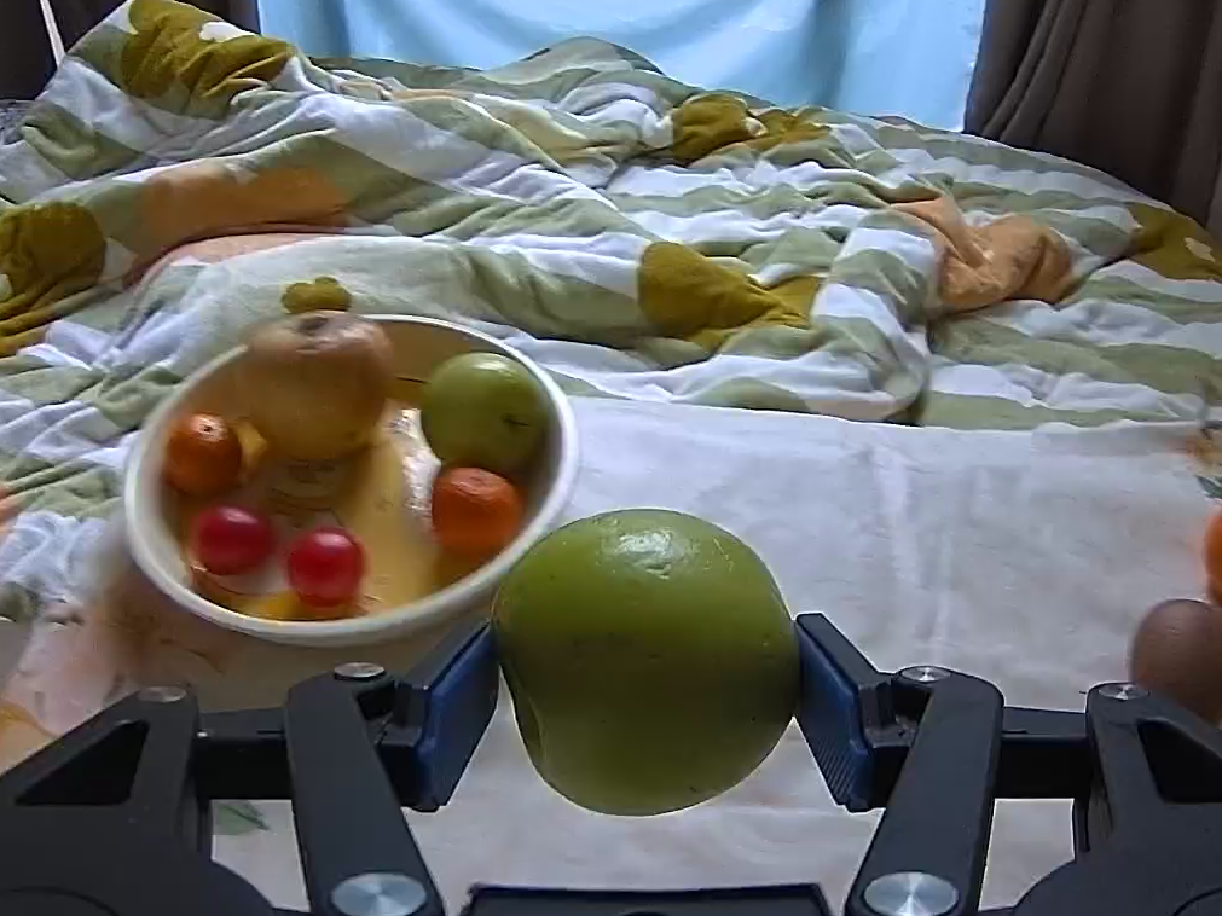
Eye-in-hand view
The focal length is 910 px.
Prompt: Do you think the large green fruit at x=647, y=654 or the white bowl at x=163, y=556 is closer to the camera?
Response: large green fruit

